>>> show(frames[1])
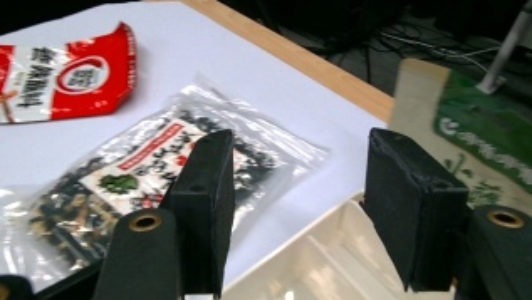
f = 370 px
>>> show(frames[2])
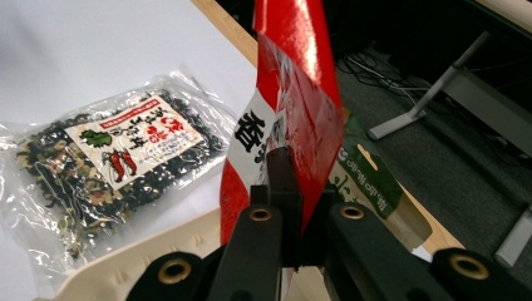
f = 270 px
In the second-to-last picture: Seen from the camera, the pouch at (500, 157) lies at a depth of 0.208 meters.
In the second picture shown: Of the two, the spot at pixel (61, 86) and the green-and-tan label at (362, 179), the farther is the spot at pixel (61, 86).
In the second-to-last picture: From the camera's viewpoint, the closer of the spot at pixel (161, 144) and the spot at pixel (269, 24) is the spot at pixel (161, 144).
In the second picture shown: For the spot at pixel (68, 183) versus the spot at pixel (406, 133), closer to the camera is the spot at pixel (68, 183).
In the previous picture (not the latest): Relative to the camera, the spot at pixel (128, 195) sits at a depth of 0.319 meters.
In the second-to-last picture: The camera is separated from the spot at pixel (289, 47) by 0.582 meters.
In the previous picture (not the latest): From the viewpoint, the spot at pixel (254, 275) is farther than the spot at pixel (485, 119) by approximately 0.045 meters.
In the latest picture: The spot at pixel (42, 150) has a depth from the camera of 0.292 meters.
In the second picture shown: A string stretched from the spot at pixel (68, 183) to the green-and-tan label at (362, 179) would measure 0.284 meters.
